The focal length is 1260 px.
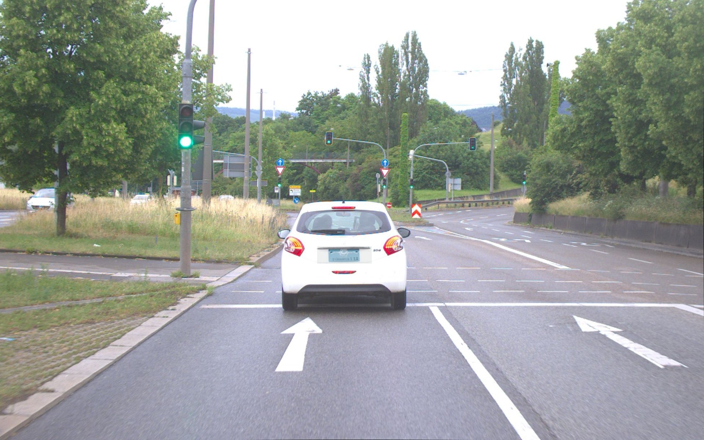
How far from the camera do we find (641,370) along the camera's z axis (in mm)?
10737

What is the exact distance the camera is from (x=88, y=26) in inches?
1205

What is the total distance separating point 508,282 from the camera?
70.6 ft

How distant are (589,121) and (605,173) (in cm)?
505

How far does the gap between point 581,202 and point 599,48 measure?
41.9 feet

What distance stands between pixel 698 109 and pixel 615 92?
18.4 metres

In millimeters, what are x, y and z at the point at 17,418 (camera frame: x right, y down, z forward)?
(-2244, 1359, 8474)

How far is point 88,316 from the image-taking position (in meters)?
14.7

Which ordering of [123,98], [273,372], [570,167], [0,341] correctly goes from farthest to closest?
[570,167] → [123,98] → [0,341] → [273,372]

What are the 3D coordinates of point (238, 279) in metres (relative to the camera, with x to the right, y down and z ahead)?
(-1.98, 1.13, 22.29)

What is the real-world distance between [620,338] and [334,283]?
3.99m

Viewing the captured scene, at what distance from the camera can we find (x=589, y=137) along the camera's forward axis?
199ft

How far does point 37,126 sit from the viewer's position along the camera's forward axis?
31057 millimetres

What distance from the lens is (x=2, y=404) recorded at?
28.2 feet

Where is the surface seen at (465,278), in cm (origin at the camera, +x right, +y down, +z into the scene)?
(209, 113, 2261)

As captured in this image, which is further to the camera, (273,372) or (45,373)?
(273,372)

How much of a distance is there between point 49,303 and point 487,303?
596 cm

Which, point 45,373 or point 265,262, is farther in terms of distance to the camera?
point 265,262

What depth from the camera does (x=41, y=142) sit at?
102ft

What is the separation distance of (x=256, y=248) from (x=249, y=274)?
23.1 feet

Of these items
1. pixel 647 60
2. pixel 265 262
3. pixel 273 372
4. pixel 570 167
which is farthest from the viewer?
pixel 570 167

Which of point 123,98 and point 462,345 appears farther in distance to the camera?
point 123,98

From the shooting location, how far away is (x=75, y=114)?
3095 centimetres
